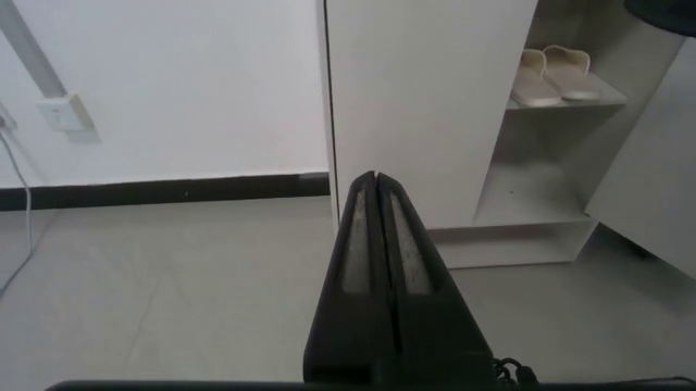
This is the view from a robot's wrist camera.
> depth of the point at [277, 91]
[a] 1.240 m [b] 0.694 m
[b]
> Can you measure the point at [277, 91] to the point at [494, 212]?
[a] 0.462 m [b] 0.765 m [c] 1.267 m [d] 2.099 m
[a]
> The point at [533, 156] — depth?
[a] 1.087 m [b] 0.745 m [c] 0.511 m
[b]
